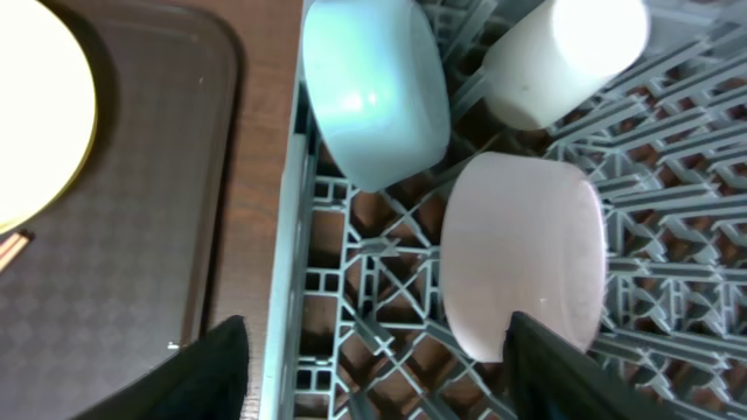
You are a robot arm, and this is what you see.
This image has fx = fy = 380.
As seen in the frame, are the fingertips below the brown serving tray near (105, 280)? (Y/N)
Y.

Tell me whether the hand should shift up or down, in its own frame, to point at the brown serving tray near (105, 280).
Go down.

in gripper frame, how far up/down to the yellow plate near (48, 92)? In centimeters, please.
It's 3.6cm up.

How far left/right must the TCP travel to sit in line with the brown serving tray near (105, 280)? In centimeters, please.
Looks like 18.4cm left.

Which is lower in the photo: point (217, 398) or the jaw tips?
In the photo, point (217, 398) appears lower than the jaw tips.

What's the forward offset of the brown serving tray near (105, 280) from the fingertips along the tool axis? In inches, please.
5.6in in the pointing direction.

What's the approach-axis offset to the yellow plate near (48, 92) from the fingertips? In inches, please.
7.8in in the pointing direction.

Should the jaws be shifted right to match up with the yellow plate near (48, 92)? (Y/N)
N

